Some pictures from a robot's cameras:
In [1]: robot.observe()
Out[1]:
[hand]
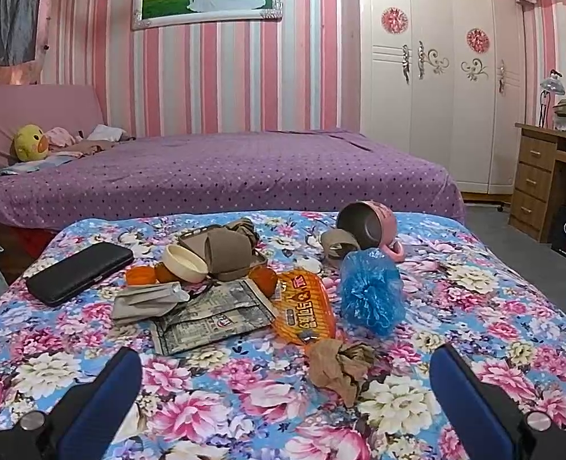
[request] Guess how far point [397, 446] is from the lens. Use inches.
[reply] I'd say 7.7 in.
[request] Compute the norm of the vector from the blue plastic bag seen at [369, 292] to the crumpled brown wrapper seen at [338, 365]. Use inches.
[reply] 3.9 in or so.
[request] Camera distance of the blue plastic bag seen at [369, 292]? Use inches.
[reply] About 12.7 in.
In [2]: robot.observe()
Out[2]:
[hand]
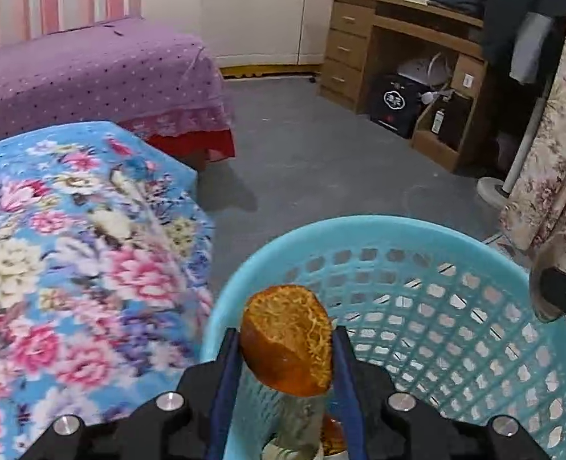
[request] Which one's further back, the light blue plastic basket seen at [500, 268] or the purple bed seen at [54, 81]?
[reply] It would be the purple bed.
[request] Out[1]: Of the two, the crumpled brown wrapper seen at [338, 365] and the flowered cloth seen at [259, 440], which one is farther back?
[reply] My answer is the crumpled brown wrapper.
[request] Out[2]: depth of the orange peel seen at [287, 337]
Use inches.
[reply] It's about 4.0 in away.
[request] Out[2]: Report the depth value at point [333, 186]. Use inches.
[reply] I'd estimate 51.3 in.
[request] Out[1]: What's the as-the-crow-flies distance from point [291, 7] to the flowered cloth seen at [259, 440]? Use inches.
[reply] Roughly 128.0 in.
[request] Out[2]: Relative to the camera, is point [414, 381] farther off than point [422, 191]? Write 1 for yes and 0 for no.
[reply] 0
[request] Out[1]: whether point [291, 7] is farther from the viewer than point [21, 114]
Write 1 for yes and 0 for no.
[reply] 1
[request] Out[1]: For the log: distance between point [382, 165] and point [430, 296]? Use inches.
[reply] Roughly 37.5 in in a straight line.
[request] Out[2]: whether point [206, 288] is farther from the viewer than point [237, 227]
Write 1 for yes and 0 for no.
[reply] 0
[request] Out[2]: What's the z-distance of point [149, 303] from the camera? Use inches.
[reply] Depth: 7.7 in.
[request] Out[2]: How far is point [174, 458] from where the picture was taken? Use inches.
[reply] Around 2.3 in.
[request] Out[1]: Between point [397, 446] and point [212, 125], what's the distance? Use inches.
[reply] Roughly 121.0 in in a straight line.
